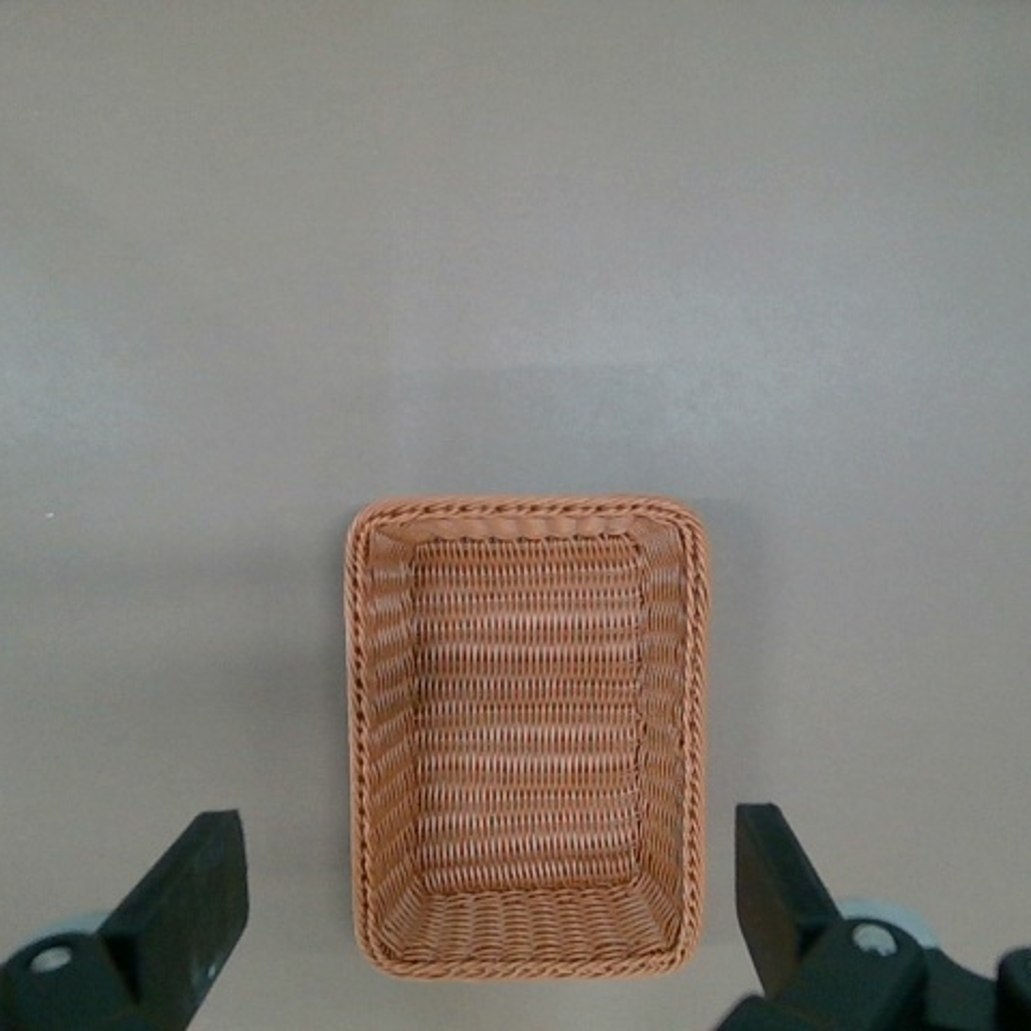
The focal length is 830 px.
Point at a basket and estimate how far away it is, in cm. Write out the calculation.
Position in the image: (529, 632)
Endpoints: (526, 500), (531, 977)
Size in pixels = sqrt((531 - 526)^2 + (977 - 500)^2) = 477 px
Real size: about 33.4 cm
Distance = focal length * real size / size in pixels = 830 * 33.4 / 477 = 58.1 cm
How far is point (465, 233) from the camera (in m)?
0.60
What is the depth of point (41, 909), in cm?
63.2
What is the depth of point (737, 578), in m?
0.62
